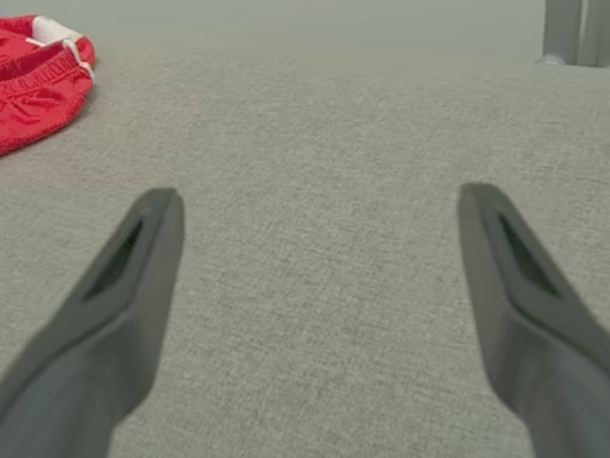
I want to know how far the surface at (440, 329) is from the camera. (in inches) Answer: 10.3 inches.
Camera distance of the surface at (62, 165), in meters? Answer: 0.395 meters.
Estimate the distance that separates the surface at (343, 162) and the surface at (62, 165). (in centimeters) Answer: 16.2 centimeters.
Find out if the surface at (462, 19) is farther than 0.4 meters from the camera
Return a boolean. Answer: True
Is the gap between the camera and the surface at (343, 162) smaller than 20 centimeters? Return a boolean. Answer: False
